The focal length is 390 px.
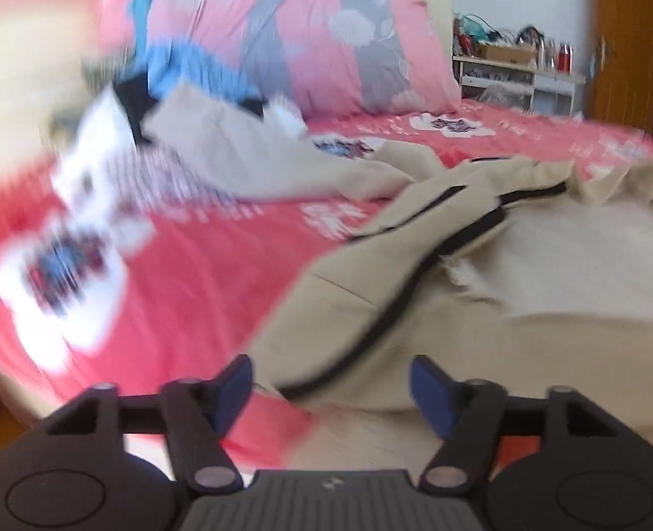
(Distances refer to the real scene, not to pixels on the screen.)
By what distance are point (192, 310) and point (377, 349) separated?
174mm

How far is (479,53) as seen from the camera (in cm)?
206.4

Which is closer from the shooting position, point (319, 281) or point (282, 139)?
point (319, 281)

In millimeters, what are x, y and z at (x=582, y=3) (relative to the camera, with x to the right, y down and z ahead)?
(1785, -1853, 1840)

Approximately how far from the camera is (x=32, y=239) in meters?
0.432

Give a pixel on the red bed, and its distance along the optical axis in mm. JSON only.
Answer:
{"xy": [202, 280], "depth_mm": 352}

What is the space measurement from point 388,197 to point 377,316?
0.933 ft

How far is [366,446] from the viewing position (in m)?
0.199

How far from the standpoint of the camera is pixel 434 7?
1.929 m

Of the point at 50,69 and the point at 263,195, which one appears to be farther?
the point at 50,69

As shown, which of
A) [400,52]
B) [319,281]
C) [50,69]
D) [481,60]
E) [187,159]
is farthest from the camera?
[481,60]

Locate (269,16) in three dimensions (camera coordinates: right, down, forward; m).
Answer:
(-0.137, -0.593, 0.793)

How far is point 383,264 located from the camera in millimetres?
273

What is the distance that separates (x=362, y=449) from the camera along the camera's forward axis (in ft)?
0.647

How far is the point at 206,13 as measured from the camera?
747 mm

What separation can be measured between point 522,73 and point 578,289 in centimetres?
231.4

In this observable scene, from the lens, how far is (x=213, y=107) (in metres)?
0.512

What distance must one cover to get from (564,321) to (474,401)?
227 millimetres
